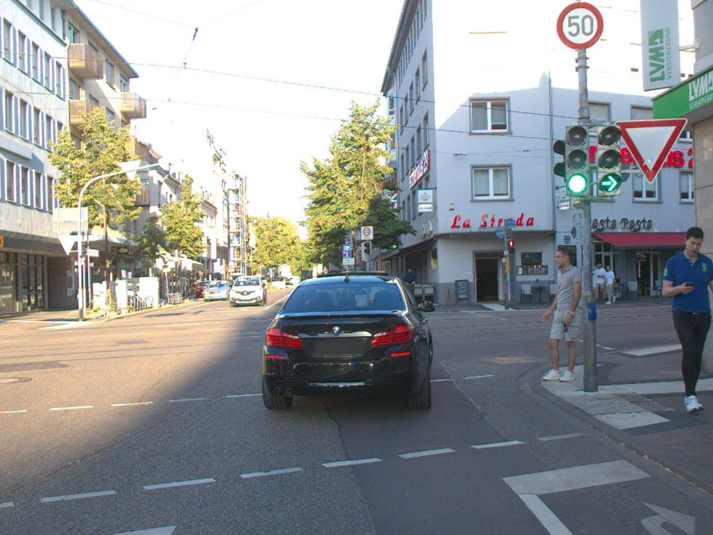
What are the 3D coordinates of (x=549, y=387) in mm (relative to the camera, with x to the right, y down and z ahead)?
(2475, 1456, 10422)

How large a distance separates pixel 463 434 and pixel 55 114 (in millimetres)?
40689

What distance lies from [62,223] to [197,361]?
2466 cm

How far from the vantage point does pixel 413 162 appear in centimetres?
5044

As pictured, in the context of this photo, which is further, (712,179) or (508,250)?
(508,250)

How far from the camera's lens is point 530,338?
672 inches

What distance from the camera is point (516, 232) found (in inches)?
1543

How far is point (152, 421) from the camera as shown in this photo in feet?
28.1

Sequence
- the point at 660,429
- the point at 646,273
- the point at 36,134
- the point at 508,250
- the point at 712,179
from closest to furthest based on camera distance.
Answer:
the point at 660,429
the point at 712,179
the point at 508,250
the point at 36,134
the point at 646,273

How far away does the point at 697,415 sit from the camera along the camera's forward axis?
799cm

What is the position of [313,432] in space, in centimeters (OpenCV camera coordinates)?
(-42, 152, 783)

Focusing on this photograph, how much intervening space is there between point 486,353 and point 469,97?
26501mm

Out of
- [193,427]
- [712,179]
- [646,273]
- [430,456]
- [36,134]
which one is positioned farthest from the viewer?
[646,273]

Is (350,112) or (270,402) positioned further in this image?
(350,112)

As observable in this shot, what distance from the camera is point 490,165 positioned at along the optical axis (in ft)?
129

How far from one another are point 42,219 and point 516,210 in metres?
23.7

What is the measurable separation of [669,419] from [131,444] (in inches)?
199

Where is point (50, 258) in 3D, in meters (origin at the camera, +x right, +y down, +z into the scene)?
(-16.91, -0.44, 44.52)

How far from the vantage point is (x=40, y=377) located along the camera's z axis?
471 inches

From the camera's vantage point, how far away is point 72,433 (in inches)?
308

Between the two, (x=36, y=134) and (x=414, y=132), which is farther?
(x=414, y=132)

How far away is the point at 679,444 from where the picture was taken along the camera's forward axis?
677 cm

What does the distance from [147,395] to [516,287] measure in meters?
30.7
